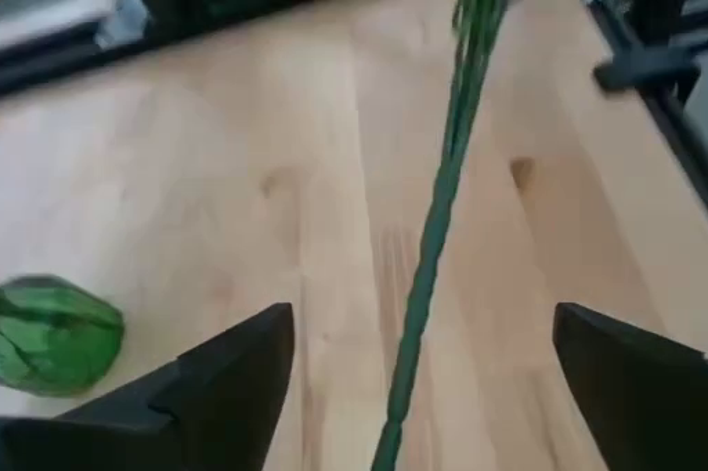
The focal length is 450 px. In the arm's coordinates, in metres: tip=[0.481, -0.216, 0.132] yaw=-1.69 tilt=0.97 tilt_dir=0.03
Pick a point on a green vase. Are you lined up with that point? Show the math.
Green vase: at (43, 351)
Where the gripper would land if lowered straight down: (460, 441)
Offset right in the picture ~ -0.225 m
Offset up in the picture ~ 0.049 m
Picture right, in the arm's axes = (cos(yaw), sin(yaw)) = (cos(-1.69), sin(-1.69)) = (-0.119, -0.993)
Picture up, in the arm's axes = (-sin(yaw), cos(yaw)) = (0.993, -0.119)
Move = offset right * picture right + offset up * picture up = -0.225 * (-0.119, -0.993) + 0.049 * (0.993, -0.119) = (0.075, 0.218) m
Goal = tip + move = (0.481, -0.216) + (0.075, 0.218) = (0.556, 0.002) m
Length of the move = sqrt(0.075**2 + 0.218**2) = 0.231 m
Lined up (within 0.02 m)? 0.231 >= 0.02, so no
